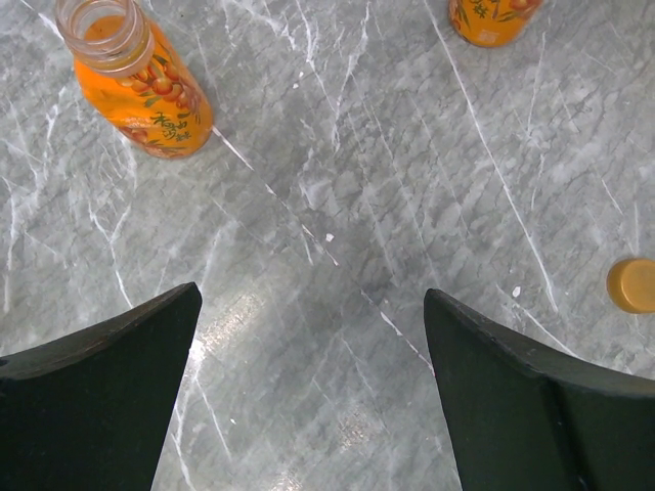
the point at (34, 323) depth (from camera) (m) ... 0.274
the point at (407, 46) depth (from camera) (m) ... 0.318
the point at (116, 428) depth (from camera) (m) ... 0.093
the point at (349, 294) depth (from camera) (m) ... 0.286
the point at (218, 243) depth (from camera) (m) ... 0.288
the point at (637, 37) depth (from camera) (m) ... 0.328
